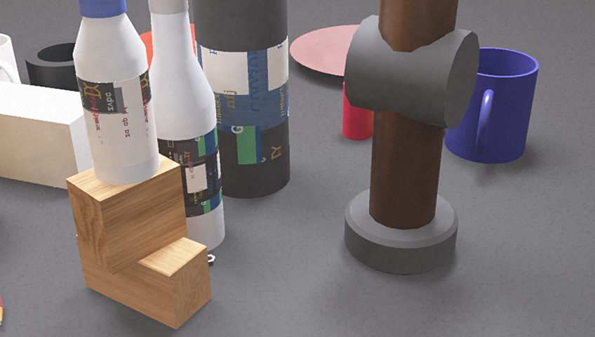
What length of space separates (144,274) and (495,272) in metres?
0.293

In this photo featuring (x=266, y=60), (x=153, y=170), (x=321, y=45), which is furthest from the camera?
(x=321, y=45)

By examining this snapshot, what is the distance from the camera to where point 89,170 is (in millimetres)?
509

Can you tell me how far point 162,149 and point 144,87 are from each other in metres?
0.101

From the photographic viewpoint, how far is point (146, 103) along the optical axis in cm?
47.6

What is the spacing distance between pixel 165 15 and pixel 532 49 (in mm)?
715

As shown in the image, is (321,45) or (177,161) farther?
(321,45)

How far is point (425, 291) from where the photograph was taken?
22.30 inches

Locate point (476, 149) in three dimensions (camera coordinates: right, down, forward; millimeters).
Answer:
(194, -20, 748)

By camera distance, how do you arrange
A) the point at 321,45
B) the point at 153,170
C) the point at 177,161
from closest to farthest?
the point at 153,170, the point at 177,161, the point at 321,45

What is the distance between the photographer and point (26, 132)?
69.3cm

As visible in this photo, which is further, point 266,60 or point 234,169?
point 234,169

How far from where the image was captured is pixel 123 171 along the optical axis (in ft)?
1.593

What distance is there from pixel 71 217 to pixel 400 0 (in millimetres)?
380

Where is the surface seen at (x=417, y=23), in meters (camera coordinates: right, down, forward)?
(0.086, -0.105, 0.496)

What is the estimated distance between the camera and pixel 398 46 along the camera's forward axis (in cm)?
50.9

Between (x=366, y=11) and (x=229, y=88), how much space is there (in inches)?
26.31

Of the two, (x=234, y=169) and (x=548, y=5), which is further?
(x=548, y=5)

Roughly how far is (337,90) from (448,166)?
236 mm

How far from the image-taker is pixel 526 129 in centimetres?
75.2

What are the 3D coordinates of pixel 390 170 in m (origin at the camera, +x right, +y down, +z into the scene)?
(0.076, 0.002, 0.560)

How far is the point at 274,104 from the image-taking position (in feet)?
2.153

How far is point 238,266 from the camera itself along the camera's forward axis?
0.598 meters
